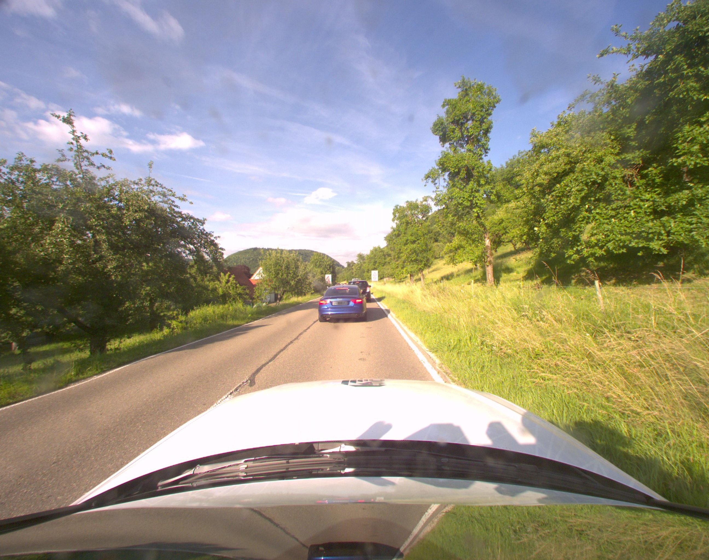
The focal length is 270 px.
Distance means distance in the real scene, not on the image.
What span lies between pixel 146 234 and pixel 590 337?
13655 mm

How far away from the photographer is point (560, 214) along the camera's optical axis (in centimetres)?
786

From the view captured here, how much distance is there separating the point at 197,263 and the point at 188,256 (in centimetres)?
133

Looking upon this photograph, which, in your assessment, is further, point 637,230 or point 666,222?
point 637,230

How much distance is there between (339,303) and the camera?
9.39 m

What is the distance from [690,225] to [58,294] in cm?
1795

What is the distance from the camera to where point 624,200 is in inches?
270

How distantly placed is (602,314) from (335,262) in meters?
58.7

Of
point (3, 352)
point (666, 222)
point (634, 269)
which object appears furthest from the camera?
point (634, 269)

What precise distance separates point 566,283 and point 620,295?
2.57 metres

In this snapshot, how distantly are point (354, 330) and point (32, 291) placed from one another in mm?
9335

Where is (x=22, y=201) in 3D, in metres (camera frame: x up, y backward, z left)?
(2.22, -7.75, 9.84)

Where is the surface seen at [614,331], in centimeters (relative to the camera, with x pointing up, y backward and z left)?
(-89, -454, -437)

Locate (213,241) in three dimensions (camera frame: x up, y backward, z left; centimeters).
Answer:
(164, -1179, 648)

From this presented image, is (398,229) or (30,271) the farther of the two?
(398,229)

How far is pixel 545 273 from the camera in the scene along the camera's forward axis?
1310cm

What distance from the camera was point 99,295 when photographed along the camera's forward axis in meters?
9.20

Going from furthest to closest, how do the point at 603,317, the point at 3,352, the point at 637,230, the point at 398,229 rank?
1. the point at 398,229
2. the point at 3,352
3. the point at 637,230
4. the point at 603,317

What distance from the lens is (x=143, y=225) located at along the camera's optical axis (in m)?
9.54

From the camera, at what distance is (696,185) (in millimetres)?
6742

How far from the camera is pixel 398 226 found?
95.4ft

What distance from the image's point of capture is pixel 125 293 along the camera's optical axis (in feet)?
29.8

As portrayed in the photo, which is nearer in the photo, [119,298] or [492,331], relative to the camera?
[492,331]
